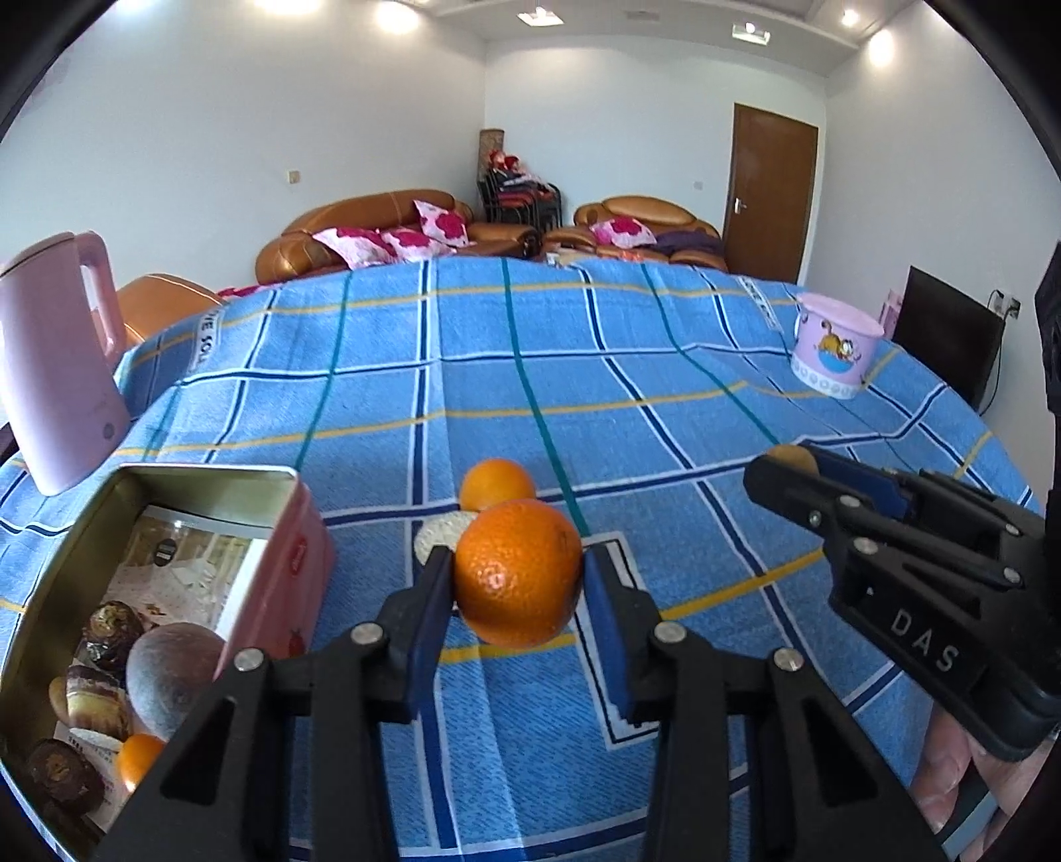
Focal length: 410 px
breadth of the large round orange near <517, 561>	3.5 centimeters.
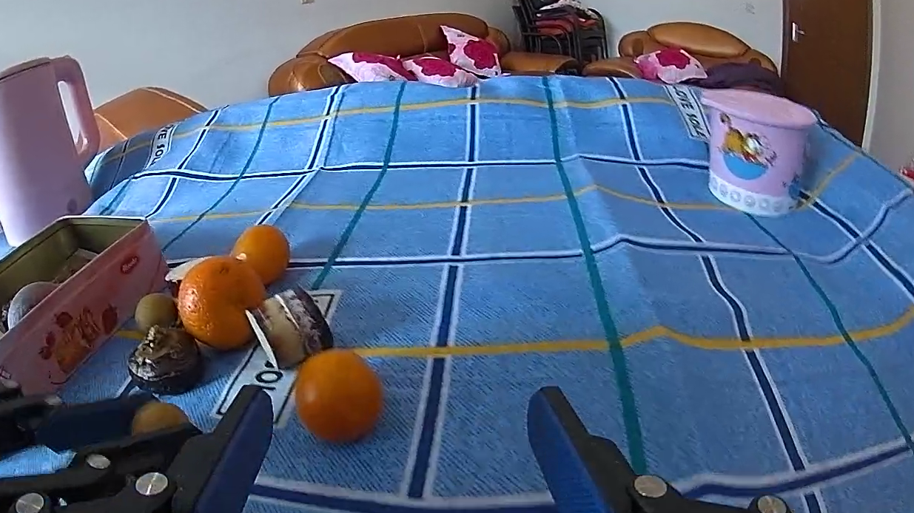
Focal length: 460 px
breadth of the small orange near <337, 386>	3.3 centimeters.
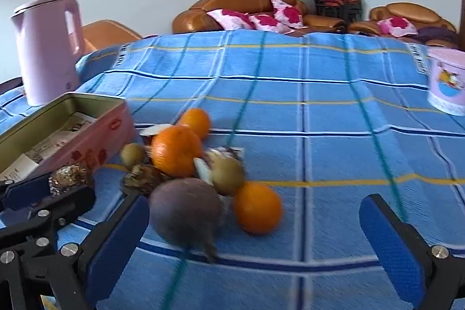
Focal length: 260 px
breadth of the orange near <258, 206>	3.3 centimeters.
